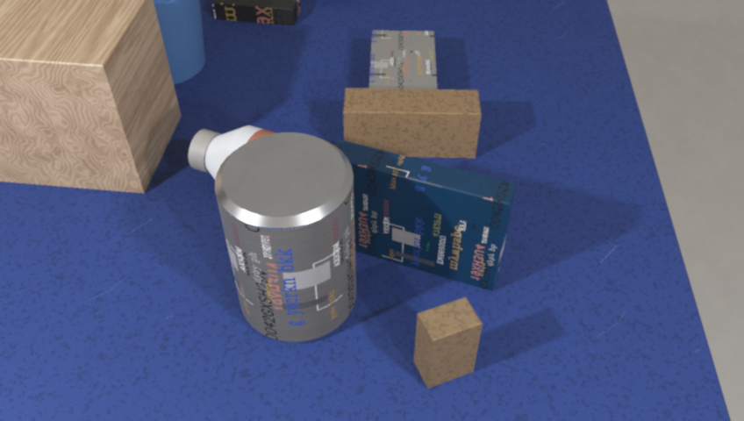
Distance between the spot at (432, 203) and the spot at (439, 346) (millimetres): 88
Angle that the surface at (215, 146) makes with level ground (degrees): 41
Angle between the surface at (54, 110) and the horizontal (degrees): 90
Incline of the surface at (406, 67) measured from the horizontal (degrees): 0
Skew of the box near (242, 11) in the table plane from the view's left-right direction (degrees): 9
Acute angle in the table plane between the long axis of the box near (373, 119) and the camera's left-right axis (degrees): 2
